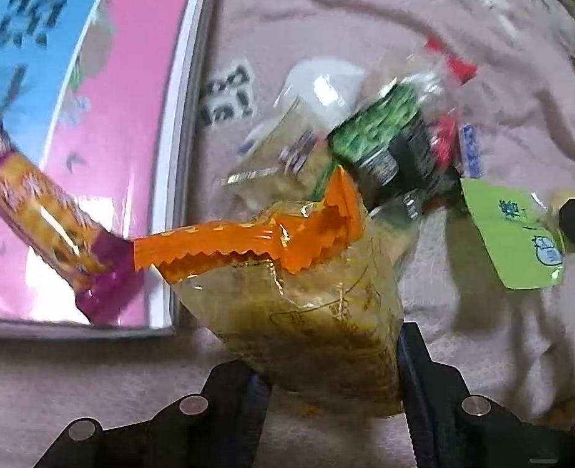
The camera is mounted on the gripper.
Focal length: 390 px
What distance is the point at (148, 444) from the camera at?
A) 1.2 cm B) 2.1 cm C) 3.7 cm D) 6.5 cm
D
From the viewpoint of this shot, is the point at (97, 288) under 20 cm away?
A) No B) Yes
B
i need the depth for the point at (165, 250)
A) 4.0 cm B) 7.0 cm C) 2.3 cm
B
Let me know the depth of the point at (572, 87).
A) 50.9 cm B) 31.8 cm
B
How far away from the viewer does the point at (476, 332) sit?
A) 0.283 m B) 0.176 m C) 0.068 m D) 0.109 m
B
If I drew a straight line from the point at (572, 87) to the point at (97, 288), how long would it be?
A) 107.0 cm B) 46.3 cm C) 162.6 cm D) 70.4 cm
B
